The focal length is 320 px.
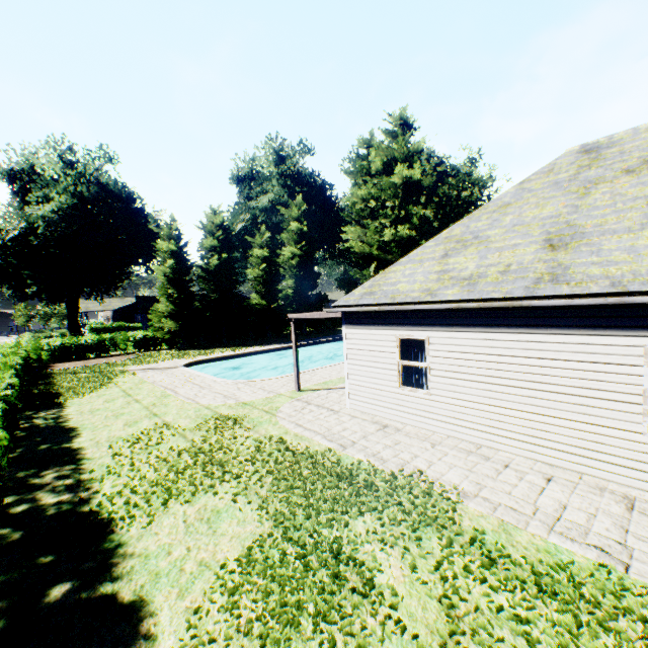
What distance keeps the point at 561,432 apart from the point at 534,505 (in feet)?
5.97

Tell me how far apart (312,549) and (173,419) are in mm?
7714

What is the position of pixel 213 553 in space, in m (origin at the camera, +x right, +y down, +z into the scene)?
(-1.62, 3.35, 4.73)

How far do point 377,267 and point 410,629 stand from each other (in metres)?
38.3

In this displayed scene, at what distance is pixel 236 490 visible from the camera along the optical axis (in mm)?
6332

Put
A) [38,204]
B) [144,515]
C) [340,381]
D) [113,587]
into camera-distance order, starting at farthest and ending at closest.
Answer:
[38,204] > [340,381] > [144,515] > [113,587]

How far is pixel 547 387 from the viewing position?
6.54m

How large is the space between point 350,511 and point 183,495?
10.5 feet

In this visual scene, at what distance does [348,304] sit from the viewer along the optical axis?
10.1 metres

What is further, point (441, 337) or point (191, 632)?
point (441, 337)

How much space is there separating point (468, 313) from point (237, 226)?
43889mm

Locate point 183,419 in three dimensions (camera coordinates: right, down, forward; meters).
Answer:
(-4.61, 3.14, 10.65)

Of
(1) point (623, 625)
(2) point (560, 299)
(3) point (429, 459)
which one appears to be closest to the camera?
(1) point (623, 625)

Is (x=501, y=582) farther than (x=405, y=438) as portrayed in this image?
No

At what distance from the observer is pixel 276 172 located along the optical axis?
43.5m

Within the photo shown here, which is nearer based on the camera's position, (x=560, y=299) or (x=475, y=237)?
(x=560, y=299)

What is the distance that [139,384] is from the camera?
53.7ft

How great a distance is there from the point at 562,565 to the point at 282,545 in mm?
3698

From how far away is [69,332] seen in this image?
4322 centimetres

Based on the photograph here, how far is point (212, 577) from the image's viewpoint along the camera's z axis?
14.1 feet

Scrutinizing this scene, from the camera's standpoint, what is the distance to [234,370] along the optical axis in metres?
25.2

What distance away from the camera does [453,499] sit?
5668mm

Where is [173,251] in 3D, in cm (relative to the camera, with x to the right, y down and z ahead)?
(-1365, -657, 2941)
